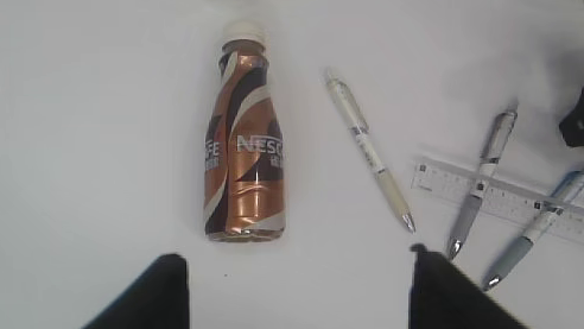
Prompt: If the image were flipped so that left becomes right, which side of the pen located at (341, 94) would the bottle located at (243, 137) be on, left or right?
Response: right

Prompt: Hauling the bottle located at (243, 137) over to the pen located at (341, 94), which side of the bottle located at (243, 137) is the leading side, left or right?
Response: right

